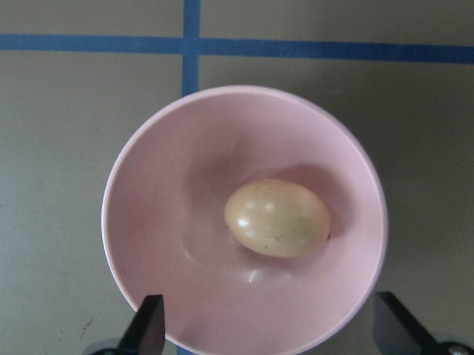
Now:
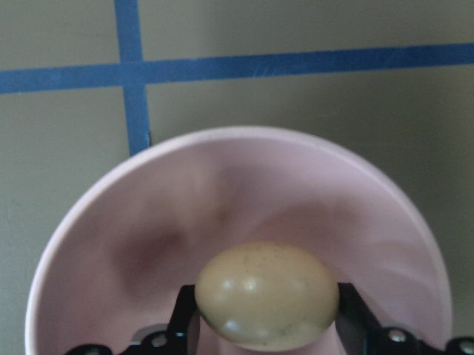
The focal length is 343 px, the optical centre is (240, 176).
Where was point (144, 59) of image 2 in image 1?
[200, 36]
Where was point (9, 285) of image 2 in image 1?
[87, 189]
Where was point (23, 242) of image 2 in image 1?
[100, 160]
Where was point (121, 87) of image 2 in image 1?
[181, 55]
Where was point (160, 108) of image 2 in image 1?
[207, 73]
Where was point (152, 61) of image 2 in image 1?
[205, 38]
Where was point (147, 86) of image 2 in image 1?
[199, 56]
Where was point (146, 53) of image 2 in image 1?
[202, 32]
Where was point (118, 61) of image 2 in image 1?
[181, 36]
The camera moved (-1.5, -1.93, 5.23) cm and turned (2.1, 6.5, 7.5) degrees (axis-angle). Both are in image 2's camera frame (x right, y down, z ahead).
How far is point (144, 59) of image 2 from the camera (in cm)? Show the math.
Same point in image 1: (200, 36)
Lens distortion: small
With the camera's turn undone = (200, 36) rotated by (-2.1, -6.5, -7.5) degrees = (143, 56)
Parallax in y = 56 - 59 = -3 px, too small to triangulate
Depth by eye: about 15.0 cm
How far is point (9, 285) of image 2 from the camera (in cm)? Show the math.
Same point in image 1: (87, 189)
Lens distortion: small
With the camera's turn undone = (87, 189) rotated by (-2.1, -6.5, -7.5) degrees = (41, 227)
Parallax in y = 227 - 285 = -58 px
Pixels from centre = 227 - 176 = 51 px
Depth = (focal length * move down - pixels from centre * move ahead) / parallax = (343 * (-1.93) - 51 * 5.23) / (-58) = (-661.99 - 266.73) / (-58) = -928.72 / (-58) = 16.0 cm
